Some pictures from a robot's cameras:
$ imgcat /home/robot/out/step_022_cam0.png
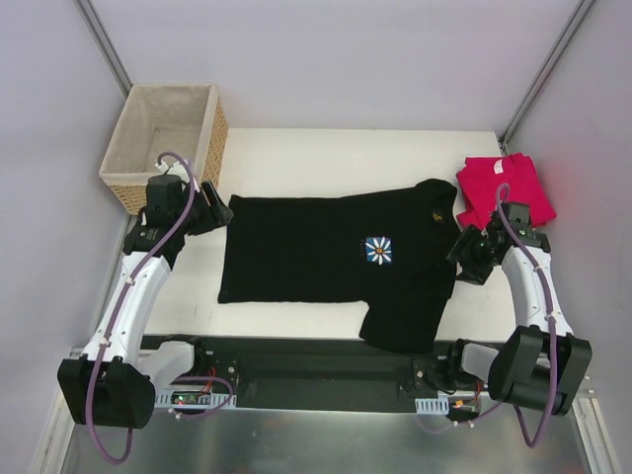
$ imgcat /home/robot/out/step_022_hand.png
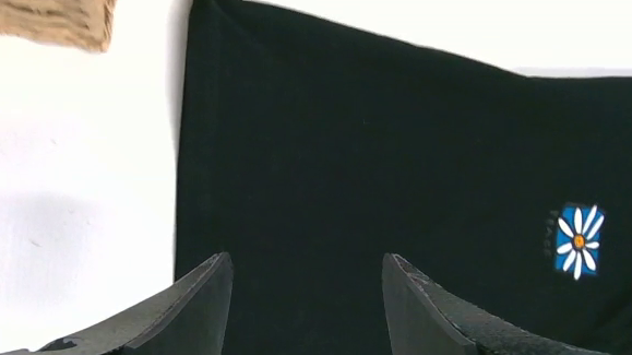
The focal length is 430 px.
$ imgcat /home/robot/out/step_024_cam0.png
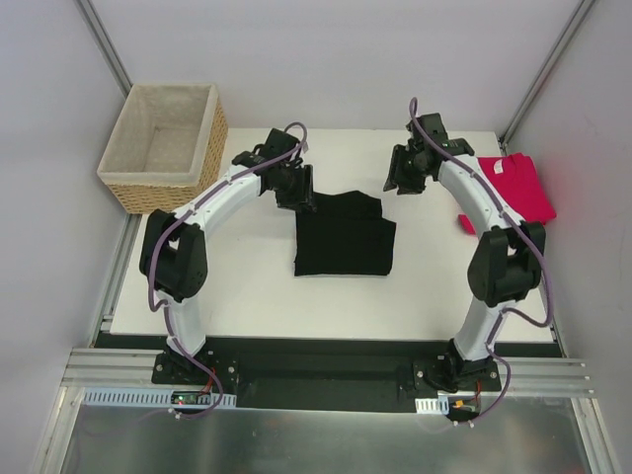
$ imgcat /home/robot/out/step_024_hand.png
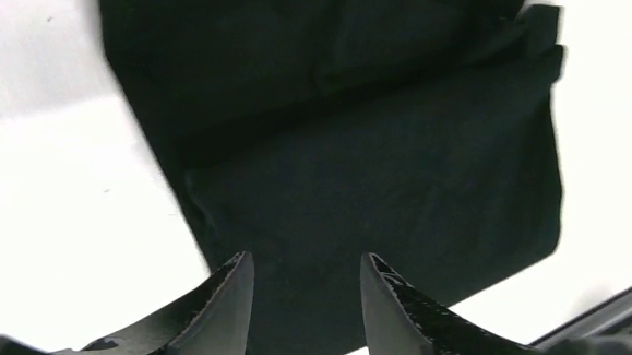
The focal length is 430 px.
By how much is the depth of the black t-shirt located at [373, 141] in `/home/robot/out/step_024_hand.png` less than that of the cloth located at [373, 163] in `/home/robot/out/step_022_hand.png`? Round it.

11 cm

